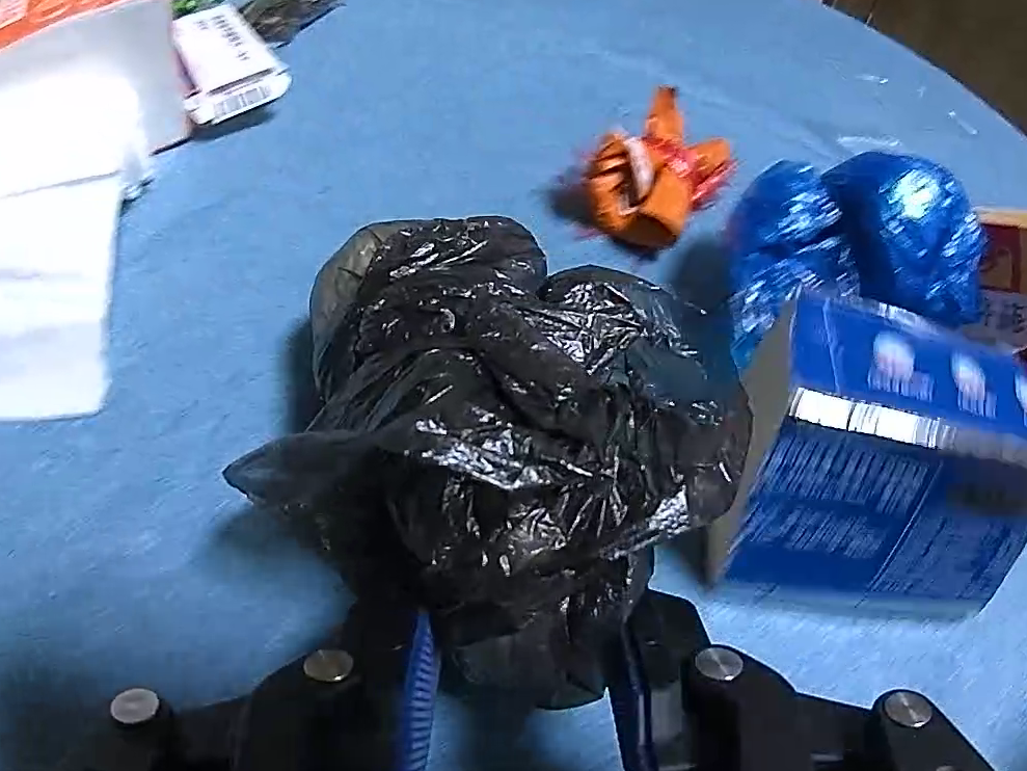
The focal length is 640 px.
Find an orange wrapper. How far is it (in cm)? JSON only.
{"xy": [644, 186], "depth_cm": 22.0}
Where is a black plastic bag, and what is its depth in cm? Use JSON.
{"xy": [500, 454], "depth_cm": 9.3}
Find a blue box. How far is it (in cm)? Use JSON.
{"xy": [903, 445], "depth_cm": 11.6}
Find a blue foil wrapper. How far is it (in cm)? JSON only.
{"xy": [915, 233], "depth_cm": 17.8}
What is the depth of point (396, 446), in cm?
9.4
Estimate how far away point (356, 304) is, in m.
0.13
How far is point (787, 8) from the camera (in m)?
0.51
